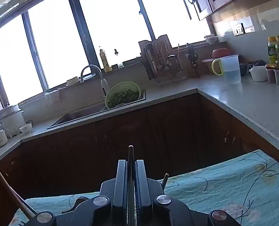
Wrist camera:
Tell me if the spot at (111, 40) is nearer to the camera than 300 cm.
Yes.
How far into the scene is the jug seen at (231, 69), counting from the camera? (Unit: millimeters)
939 mm.
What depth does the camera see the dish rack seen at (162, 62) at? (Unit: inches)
56 in.
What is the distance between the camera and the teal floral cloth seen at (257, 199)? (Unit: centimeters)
28 cm.
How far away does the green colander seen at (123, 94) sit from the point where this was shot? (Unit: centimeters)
144 cm.
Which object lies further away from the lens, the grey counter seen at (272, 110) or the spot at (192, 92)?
The spot at (192, 92).
